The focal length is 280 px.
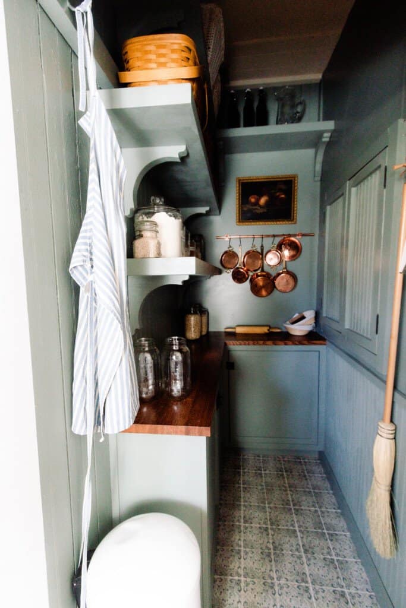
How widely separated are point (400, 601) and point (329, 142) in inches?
95.2

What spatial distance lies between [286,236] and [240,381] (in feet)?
4.03

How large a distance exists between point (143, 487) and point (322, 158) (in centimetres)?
240

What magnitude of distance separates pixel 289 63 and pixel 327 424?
8.48ft

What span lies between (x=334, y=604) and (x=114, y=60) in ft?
7.15

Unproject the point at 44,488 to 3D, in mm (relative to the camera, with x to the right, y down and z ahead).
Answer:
(-349, 409, 628)

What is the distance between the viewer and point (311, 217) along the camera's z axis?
234 centimetres

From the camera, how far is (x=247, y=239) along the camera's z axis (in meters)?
2.41

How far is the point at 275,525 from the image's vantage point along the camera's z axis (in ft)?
4.98

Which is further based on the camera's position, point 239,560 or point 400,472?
point 239,560

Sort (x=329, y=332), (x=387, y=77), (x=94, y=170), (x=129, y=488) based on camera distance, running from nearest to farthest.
(x=94, y=170) → (x=129, y=488) → (x=387, y=77) → (x=329, y=332)

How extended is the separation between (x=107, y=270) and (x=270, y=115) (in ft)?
7.65

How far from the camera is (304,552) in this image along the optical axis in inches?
53.8

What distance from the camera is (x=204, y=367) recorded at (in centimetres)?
142

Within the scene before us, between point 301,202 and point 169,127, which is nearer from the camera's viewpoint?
point 169,127

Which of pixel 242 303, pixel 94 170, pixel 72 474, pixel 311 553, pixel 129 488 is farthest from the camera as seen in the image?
pixel 242 303

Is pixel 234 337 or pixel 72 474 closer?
pixel 72 474

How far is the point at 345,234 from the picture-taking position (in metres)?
1.64

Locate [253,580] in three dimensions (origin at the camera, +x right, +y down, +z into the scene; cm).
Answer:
(22, 120, 124)

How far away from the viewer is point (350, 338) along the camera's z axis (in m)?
1.53

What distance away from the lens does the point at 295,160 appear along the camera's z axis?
90.9 inches

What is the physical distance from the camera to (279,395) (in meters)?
2.09

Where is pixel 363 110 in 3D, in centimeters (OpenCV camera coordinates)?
(78, -94, 138)
